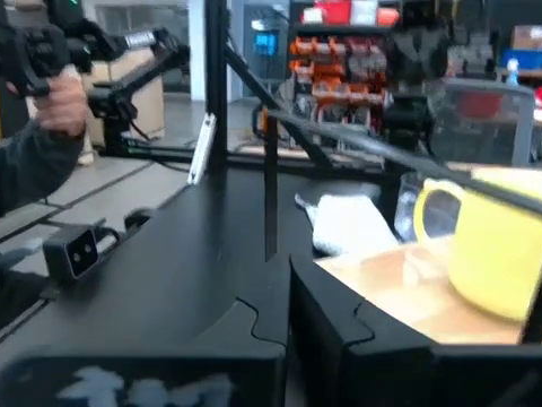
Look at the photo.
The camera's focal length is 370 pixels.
[request] Which has the larger depth value, the point at (368, 95) or the point at (394, 140)? Answer in JSON.
[reply] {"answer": "point at (368, 95)"}
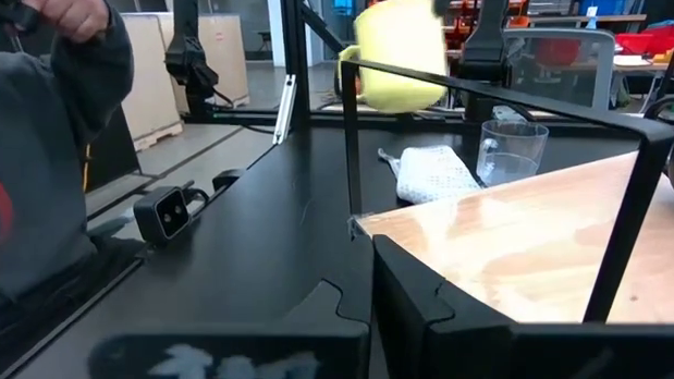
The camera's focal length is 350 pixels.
[request] Which has the larger depth value, the point at (662, 45) or the point at (255, 14)? Answer in JSON.
[reply] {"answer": "point at (255, 14)"}
